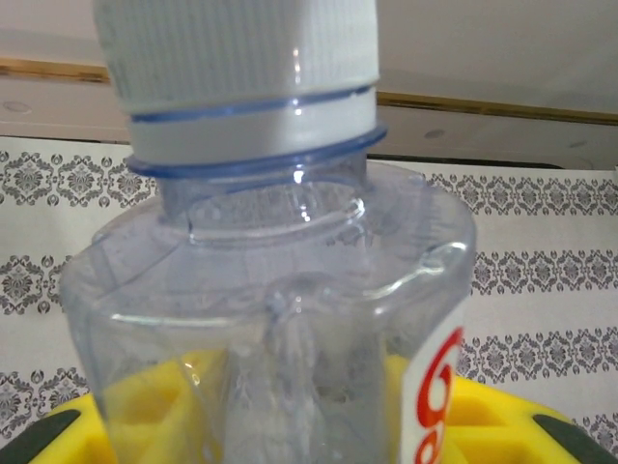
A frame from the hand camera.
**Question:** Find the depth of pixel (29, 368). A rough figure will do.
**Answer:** I'd say 44 centimetres.

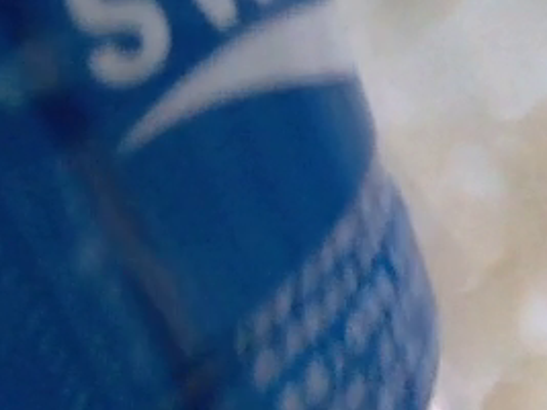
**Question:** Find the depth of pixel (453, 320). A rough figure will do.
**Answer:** I'd say 14 centimetres.

